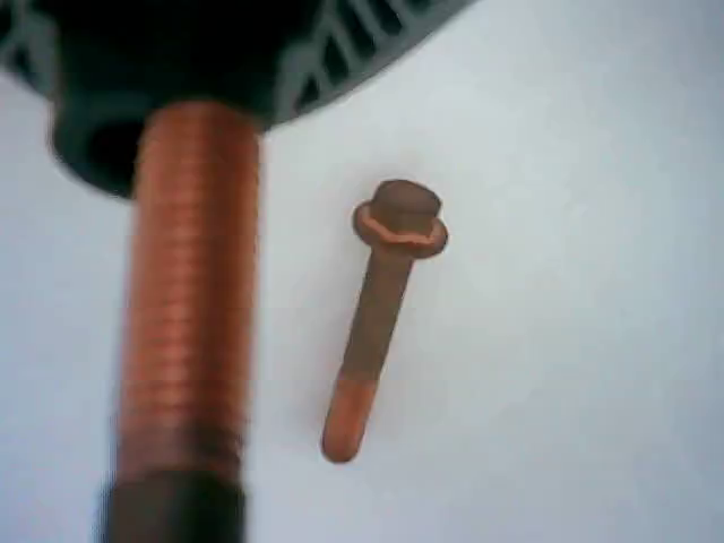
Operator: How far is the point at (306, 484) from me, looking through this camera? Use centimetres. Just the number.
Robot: 21.5
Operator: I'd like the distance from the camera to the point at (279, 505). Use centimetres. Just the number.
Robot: 21.0
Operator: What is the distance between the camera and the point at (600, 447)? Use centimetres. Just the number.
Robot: 22.0
